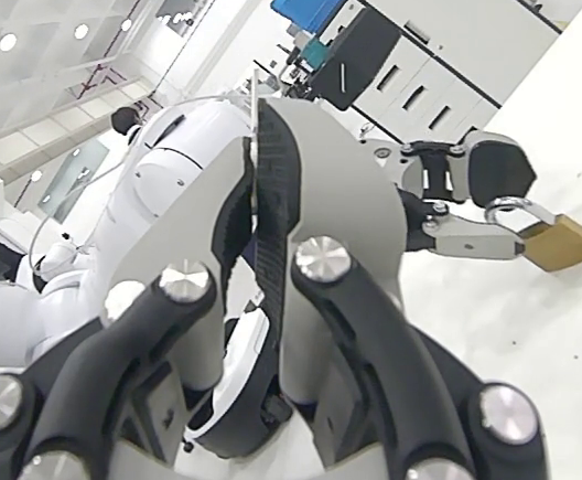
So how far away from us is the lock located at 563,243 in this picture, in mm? 342
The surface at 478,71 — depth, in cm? 238.9
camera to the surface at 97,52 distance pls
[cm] 616.6
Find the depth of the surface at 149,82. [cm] 631.1
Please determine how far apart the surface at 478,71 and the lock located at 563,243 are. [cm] 229.9
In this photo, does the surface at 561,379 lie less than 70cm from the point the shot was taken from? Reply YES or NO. YES
